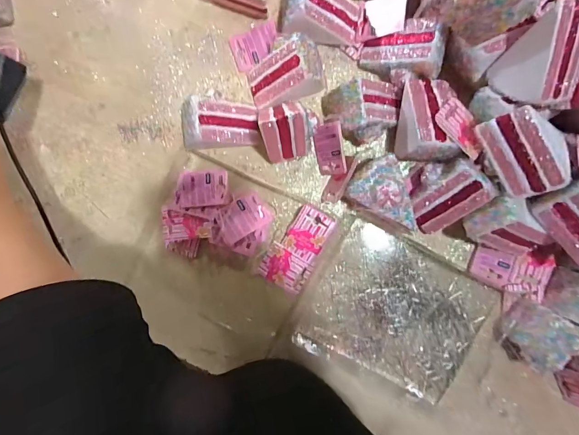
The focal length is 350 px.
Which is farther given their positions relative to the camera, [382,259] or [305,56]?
[382,259]

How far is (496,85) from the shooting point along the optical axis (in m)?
0.373

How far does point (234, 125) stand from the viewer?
39.7cm

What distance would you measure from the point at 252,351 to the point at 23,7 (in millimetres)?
524

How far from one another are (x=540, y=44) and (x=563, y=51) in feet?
0.063

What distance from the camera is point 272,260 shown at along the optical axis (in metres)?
0.432

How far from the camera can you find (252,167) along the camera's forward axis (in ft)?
1.408

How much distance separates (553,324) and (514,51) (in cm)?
28.3

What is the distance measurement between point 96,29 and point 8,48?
11.0 centimetres

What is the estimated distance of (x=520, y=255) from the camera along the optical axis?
42.9 centimetres

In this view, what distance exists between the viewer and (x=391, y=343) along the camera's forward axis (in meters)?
0.440

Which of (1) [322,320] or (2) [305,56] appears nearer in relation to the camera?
(2) [305,56]

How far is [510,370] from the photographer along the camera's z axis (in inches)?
17.45

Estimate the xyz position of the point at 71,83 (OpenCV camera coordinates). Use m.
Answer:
(-0.276, -0.169, 0.419)

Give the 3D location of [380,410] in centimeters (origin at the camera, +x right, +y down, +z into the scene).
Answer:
(11.1, 23.7, 44.3)

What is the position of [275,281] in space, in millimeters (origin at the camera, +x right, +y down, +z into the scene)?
(-18, 78, 433)

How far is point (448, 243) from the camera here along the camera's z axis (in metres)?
0.433

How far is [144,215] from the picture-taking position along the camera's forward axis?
0.433 m

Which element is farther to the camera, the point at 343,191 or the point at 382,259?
the point at 382,259

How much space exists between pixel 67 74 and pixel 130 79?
0.269ft

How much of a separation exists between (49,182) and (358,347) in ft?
1.446
